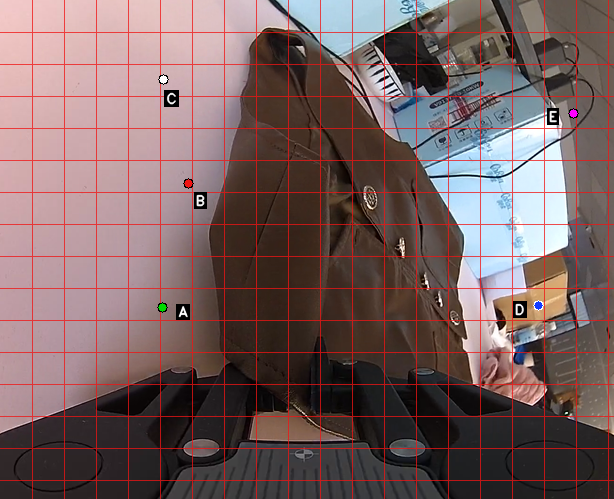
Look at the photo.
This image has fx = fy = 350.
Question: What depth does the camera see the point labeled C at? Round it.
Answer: 16 centimetres

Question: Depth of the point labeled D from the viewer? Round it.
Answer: 103 centimetres

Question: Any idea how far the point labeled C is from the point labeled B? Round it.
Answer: 7 centimetres

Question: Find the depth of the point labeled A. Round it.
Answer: 12 centimetres

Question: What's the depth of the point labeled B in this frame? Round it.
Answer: 15 centimetres

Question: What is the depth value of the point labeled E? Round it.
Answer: 355 centimetres

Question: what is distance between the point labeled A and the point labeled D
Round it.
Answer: 127 centimetres

